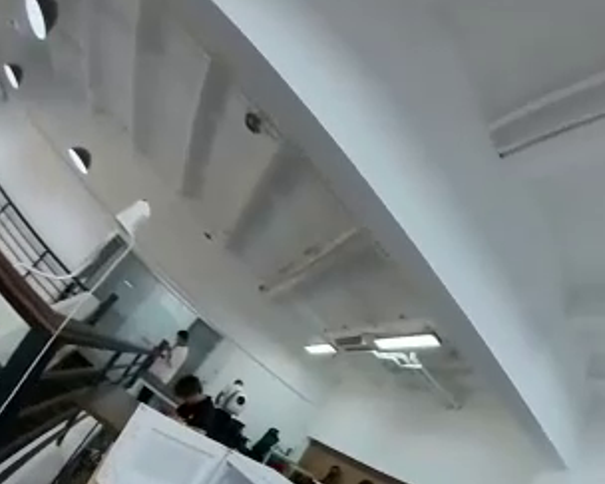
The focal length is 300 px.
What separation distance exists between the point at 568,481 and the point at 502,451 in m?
1.058

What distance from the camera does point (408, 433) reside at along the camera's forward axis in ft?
12.461

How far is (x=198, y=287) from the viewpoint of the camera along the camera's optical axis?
258.79 inches

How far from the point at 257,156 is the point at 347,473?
5.061 metres

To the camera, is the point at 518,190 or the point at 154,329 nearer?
the point at 518,190

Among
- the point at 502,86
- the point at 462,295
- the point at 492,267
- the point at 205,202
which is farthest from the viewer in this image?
the point at 205,202

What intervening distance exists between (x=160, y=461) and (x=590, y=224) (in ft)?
9.363

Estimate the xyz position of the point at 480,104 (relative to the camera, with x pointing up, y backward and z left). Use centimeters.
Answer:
(110.4, -201.8, -117.9)

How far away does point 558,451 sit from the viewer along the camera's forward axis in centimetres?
143.1

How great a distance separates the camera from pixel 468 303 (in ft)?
4.656

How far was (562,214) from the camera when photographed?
1.832m

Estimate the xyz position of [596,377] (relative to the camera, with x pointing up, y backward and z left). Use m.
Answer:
(-1.156, -1.793, -2.826)

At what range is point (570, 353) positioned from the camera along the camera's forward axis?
6.006ft

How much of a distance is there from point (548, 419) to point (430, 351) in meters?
2.209

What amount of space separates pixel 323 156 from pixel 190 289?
18.834ft

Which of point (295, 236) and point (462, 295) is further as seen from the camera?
point (295, 236)

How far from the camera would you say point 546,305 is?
1805 mm

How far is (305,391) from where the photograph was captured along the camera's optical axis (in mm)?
6364

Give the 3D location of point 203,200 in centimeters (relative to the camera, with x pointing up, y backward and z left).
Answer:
(79.9, -612.5, 181.0)

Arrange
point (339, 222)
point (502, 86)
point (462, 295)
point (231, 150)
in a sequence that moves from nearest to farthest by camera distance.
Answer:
point (462, 295)
point (502, 86)
point (339, 222)
point (231, 150)

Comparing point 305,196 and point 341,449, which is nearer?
point 305,196

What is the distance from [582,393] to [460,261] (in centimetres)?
225.5

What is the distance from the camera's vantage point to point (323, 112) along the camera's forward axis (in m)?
1.387
